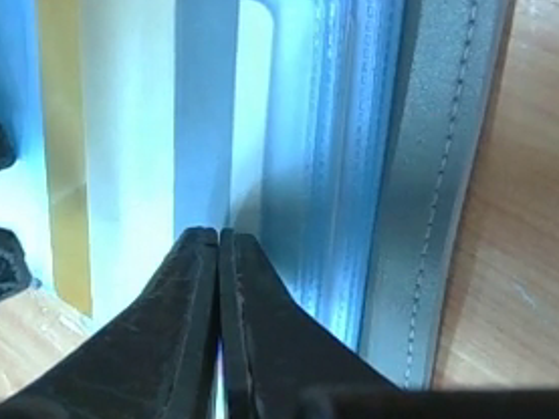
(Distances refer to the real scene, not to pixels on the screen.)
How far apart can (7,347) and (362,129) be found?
6.35 inches

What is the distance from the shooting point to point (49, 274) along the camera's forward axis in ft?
0.640

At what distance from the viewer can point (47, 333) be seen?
235 mm

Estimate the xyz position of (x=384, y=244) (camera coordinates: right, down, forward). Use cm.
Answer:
(1.7, 0.6, 14.5)

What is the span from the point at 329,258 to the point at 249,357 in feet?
0.177

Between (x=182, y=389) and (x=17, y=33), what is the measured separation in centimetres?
10.8

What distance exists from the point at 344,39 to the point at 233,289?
3.9cm

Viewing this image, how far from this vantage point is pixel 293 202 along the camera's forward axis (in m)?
0.138

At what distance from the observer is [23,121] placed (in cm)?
17.6

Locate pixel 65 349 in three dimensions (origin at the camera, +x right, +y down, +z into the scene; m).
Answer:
(-0.058, 0.038, 0.234)

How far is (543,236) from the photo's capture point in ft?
0.431

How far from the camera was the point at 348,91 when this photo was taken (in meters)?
0.127

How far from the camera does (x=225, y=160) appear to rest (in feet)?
0.466

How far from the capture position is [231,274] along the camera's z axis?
0.117 metres

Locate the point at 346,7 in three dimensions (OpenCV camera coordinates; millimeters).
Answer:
(9, -28, 119)

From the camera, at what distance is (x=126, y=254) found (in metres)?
0.172
